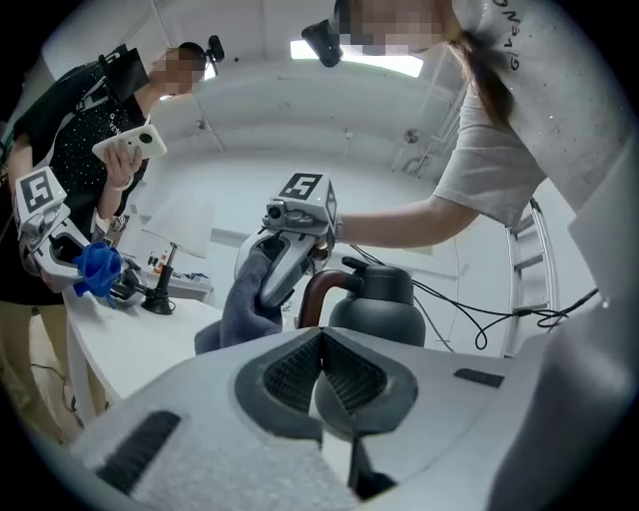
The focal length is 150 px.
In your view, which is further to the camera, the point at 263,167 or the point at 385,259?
the point at 263,167

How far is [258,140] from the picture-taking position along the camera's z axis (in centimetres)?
219.1

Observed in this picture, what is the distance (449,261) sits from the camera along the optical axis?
5.926ft

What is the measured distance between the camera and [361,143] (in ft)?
6.647

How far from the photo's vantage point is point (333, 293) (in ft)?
5.675

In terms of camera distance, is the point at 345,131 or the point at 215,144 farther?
the point at 215,144

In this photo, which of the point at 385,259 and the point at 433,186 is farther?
the point at 433,186

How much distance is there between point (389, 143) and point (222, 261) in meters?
3.024

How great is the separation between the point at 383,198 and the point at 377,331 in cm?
229.2

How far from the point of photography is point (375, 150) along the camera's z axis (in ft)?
6.833

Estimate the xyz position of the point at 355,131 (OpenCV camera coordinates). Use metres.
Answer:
(0.543, -1.859, 1.874)

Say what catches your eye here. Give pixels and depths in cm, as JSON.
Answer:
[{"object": "kettle", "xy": [378, 304], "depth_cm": 16.4}]

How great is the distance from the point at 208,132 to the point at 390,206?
3.504 metres

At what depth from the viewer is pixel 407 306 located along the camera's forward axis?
0.524ft

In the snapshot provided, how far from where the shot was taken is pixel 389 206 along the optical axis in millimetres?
2018

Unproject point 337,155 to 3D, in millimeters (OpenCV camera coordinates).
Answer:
(310, -1706, 2316)

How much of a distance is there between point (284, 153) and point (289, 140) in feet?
0.786

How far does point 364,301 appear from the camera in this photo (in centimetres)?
17.6
